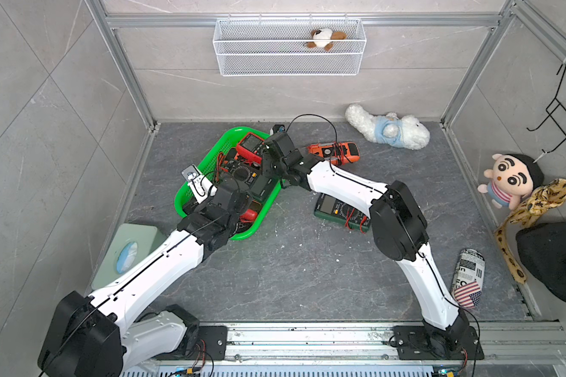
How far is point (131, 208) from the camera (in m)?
1.000
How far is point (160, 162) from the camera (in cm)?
110.7
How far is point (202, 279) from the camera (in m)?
0.849
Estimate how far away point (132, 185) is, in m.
1.104
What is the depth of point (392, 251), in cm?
58.4
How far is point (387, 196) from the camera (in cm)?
60.3
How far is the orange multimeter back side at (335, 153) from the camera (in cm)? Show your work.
Edges: (310, 153), (360, 153)
Physical size ≈ 17.4 cm
Size in pixels = 360 − 310 = 50 px
Focal length ≈ 310 px
Depth = focal length × physical size ÷ size in pixels = 310 × 17.4 ÷ 50 = 107.9 cm
